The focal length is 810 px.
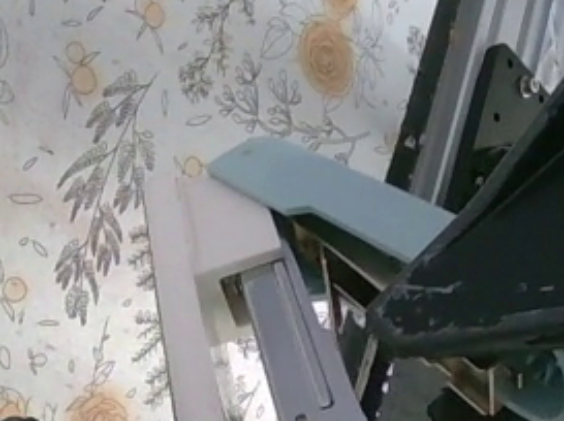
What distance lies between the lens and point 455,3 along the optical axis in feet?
1.676

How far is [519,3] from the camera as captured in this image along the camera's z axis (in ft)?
1.820

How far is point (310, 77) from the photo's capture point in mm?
419

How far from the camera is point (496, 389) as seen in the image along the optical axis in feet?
0.464

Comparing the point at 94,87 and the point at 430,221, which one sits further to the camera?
the point at 94,87

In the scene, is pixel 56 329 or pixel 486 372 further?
pixel 56 329

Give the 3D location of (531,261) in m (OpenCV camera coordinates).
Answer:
(0.041, 0.008, 0.131)

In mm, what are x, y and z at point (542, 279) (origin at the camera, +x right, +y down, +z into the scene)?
(42, 11, 128)

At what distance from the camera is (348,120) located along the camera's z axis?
434mm

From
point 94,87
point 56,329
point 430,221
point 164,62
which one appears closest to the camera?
point 430,221

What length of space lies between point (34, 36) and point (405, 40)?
0.747ft

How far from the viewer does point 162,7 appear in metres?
0.362

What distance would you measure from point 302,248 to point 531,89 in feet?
1.302

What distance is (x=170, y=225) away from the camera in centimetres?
17.7

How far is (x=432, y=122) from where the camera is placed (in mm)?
484

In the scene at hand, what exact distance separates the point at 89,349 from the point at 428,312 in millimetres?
212

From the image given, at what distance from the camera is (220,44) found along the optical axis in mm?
381

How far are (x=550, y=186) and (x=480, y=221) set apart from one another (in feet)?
0.042

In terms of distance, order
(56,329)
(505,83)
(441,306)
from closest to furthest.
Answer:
1. (441,306)
2. (56,329)
3. (505,83)

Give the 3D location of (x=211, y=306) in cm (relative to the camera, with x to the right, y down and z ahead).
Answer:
(-1.4, 2.0, 16.3)

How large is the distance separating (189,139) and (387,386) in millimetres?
174

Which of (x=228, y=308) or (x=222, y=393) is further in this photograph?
(x=228, y=308)

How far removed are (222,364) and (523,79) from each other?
16.93 inches
